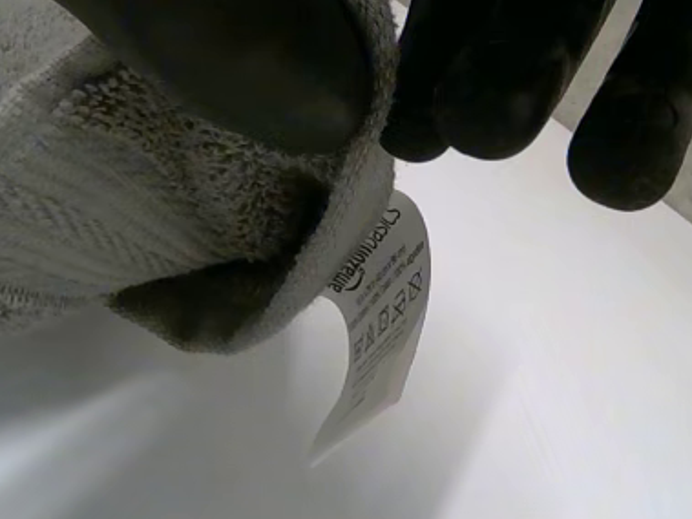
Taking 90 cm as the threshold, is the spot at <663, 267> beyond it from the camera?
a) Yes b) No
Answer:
b
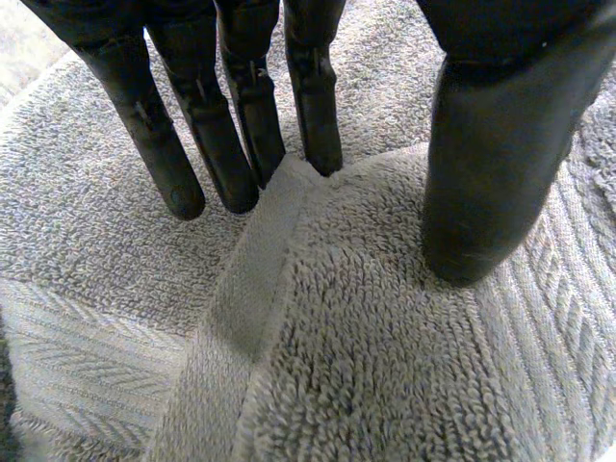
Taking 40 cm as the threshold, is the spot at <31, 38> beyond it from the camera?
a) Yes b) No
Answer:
a
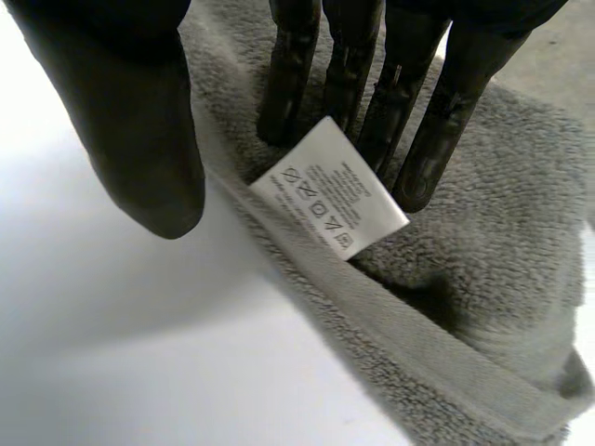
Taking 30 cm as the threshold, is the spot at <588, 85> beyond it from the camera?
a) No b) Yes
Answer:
b
